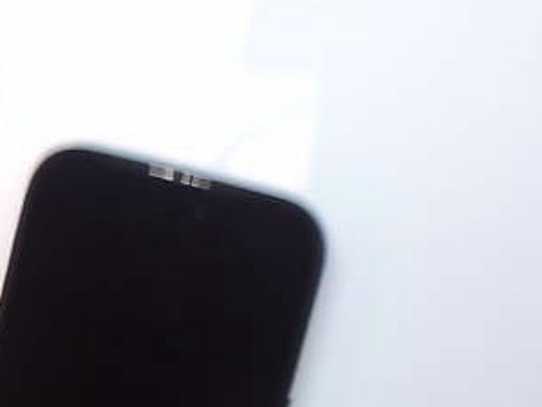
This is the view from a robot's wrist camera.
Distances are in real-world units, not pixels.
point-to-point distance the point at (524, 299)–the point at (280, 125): 7 cm
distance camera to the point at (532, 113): 20 cm
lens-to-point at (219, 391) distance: 20 cm
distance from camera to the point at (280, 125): 21 cm
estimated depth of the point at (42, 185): 21 cm
